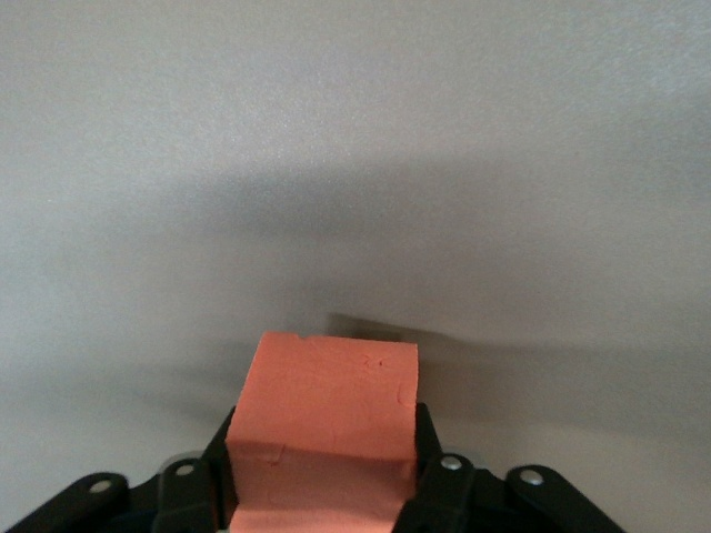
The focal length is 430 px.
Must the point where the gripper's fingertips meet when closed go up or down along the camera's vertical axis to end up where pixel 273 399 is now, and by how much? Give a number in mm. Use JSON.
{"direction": "up", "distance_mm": 19}

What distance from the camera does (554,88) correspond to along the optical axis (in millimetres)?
136

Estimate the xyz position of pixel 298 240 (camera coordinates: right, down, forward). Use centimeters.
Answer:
(-2.4, -1.1, 17.4)

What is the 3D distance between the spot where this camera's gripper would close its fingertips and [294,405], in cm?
3.8

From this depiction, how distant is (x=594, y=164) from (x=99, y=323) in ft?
0.74

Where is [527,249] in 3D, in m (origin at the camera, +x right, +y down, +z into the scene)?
(0.060, -0.007, 0.152)

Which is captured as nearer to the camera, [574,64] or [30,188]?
[574,64]

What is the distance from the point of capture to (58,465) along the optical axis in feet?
0.82

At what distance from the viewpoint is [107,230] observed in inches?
7.61

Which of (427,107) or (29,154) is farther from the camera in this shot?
(29,154)

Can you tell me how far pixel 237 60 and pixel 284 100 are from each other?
0.02 m

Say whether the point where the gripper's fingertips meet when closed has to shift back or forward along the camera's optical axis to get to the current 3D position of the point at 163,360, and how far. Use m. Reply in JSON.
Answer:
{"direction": "forward", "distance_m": 0.042}

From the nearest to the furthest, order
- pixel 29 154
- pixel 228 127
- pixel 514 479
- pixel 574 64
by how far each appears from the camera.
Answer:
pixel 514 479, pixel 574 64, pixel 228 127, pixel 29 154

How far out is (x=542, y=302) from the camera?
0.510 ft

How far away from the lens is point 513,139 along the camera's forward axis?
143 millimetres

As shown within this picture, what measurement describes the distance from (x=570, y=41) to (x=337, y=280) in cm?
11.4

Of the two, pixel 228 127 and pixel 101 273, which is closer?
pixel 228 127

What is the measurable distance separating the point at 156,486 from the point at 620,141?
16.7cm

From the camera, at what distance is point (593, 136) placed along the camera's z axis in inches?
5.36

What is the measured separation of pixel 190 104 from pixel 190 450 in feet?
0.55

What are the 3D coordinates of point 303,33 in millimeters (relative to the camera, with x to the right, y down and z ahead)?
(-19, -81, 147)

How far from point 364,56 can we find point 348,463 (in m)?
0.13

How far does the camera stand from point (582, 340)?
155 millimetres

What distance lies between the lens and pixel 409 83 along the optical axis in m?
0.14

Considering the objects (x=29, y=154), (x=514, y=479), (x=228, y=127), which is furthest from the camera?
(x=29, y=154)

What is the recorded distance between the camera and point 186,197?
17.7cm

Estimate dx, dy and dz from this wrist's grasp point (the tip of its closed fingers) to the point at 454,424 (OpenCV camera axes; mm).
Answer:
(51, 6, 17)
